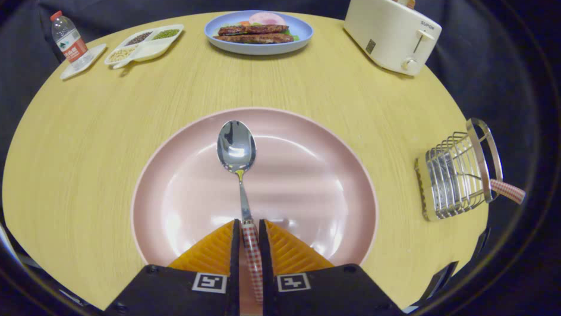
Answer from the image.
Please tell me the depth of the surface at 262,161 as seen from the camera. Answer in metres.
It's 0.175 m away.
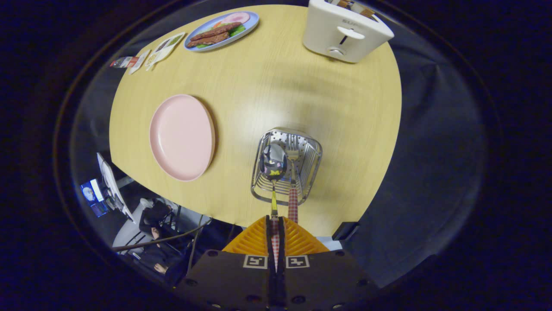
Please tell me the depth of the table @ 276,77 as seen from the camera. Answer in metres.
It's 0.222 m away.
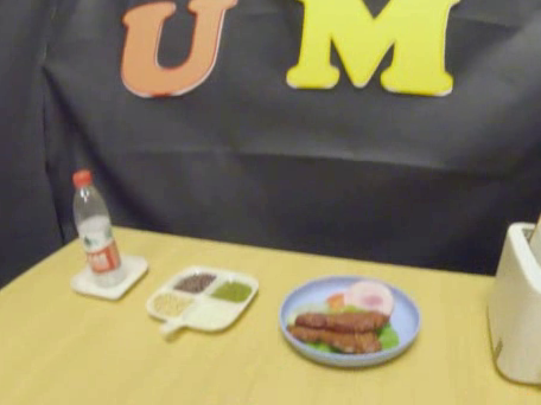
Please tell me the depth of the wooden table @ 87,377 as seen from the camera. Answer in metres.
It's 0.422 m away.
